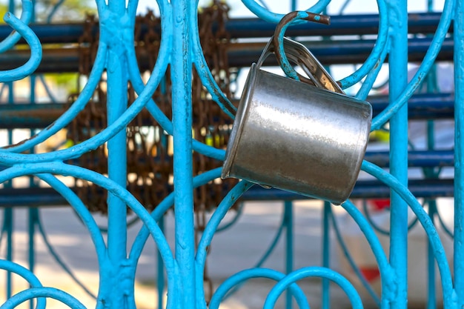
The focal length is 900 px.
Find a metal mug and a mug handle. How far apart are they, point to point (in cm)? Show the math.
Metal mug: pixel (298, 131), depth ≈ 51.6 cm
Mug handle: pixel (299, 53), depth ≈ 55.2 cm
Gap in the image plane ≈ 4.9 cm
Depth gap = 55.2 - 51.6 = 3.6 cm
Total distance = √(gap in the image plane² + depth gap²) = √(4.9² + 3.6²) = 6.1 cm
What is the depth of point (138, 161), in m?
0.712
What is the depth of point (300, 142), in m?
0.517
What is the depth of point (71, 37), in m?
0.711
